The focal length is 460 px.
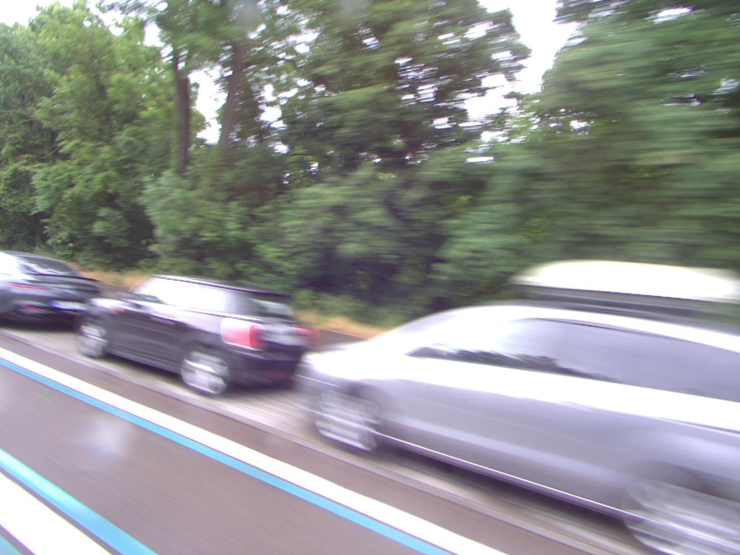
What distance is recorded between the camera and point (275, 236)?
16514mm

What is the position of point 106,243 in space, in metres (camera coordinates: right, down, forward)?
(-10.55, -1.33, 18.23)

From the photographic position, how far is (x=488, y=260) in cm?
980

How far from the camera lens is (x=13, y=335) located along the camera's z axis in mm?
7878

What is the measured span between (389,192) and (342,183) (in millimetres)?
1570

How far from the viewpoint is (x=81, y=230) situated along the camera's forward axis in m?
22.0

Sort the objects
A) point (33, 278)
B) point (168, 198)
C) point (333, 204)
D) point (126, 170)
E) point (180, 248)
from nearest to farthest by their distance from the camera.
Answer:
point (33, 278) → point (333, 204) → point (168, 198) → point (180, 248) → point (126, 170)

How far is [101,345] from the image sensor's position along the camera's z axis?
664 centimetres

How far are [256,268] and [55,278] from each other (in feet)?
26.0

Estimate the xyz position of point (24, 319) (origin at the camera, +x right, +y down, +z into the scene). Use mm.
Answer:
(-6145, 725, 8070)

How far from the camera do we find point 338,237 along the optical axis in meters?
11.2

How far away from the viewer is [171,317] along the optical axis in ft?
19.4

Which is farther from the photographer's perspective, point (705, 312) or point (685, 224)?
point (685, 224)

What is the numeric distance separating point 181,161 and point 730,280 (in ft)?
58.6

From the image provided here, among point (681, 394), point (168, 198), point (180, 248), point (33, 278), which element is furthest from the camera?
point (180, 248)

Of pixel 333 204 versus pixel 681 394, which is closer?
pixel 681 394

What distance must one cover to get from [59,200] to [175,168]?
510 cm

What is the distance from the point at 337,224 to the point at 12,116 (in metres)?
20.7

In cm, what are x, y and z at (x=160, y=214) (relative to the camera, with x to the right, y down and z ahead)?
(-690, -198, 1505)

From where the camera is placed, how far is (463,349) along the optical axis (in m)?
5.37

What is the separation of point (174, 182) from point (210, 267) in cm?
284

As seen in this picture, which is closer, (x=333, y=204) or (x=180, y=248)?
(x=333, y=204)

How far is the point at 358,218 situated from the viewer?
11.1 meters
